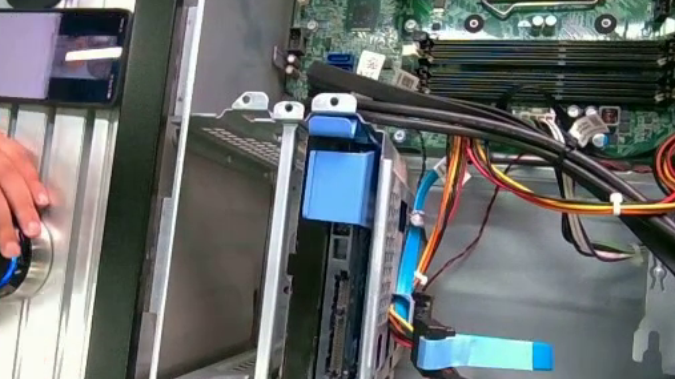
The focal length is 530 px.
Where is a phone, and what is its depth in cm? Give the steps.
Pixel: (49, 56)
Endpoints: (46, 102), (49, 9)
Apparent size = sqrt((49 - 46)**2 + (102 - 9)**2) = 93 px
Real size ~ 7.8 cm
Depth = focal length * real size / apparent size = 530 * 7.8 / 93 = 44.5 cm
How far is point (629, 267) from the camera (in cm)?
30.6
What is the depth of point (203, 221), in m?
0.272
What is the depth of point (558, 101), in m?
0.305
